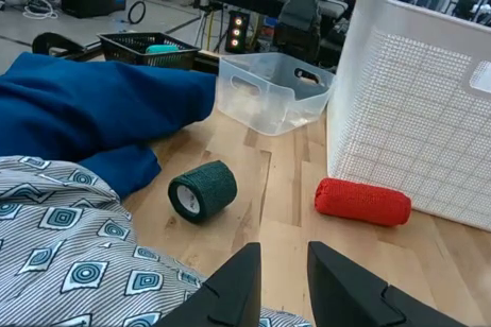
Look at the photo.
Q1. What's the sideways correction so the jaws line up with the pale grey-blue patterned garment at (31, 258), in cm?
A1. left by 11.6 cm

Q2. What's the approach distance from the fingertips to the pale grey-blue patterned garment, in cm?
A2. about 4.5 cm

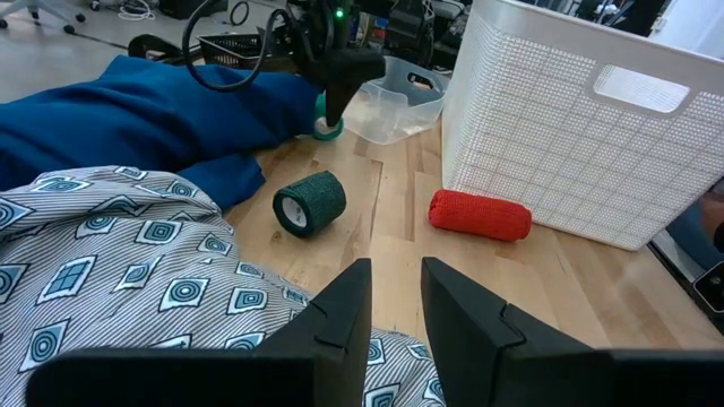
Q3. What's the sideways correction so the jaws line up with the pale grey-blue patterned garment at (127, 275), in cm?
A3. left by 11.6 cm

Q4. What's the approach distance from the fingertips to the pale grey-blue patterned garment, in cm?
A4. about 4.5 cm

